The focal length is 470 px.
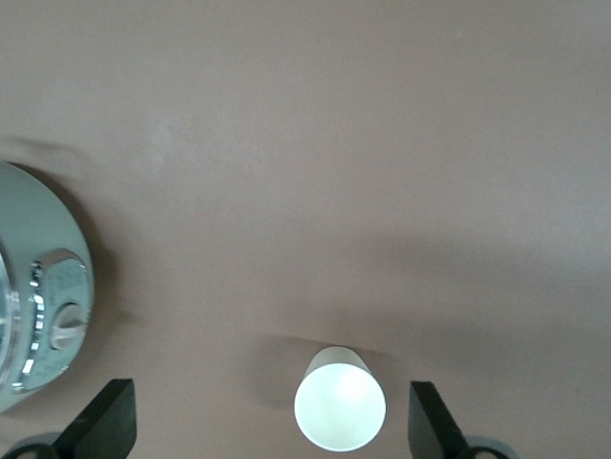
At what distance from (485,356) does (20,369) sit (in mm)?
421

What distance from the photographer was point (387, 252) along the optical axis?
1.520 feet

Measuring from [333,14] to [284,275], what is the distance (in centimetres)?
25.9

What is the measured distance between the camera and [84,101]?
462 millimetres

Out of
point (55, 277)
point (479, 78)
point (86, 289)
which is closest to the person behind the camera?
point (55, 277)

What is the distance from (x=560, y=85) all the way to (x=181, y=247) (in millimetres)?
404

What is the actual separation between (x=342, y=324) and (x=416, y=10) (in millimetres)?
316

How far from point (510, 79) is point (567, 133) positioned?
76mm

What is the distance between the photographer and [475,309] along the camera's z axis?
0.465 m

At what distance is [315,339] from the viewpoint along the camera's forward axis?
1.546ft

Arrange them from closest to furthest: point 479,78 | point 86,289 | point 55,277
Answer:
1. point 55,277
2. point 86,289
3. point 479,78

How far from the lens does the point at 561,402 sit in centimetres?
46.8

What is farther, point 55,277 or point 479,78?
point 479,78

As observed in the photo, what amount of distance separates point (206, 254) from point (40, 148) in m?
0.201

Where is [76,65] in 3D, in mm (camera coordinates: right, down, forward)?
(-230, -164, 460)

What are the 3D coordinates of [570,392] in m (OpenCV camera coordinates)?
(0.268, 0.165, 0.467)

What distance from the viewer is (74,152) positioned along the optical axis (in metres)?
0.465

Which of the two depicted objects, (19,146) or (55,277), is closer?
(55,277)

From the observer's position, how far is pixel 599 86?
44.7 cm

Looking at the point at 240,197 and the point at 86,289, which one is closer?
the point at 86,289

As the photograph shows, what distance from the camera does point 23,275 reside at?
355 millimetres

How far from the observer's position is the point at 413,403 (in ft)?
0.462

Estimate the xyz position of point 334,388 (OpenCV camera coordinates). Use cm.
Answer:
(2.5, 13.6, 39.4)
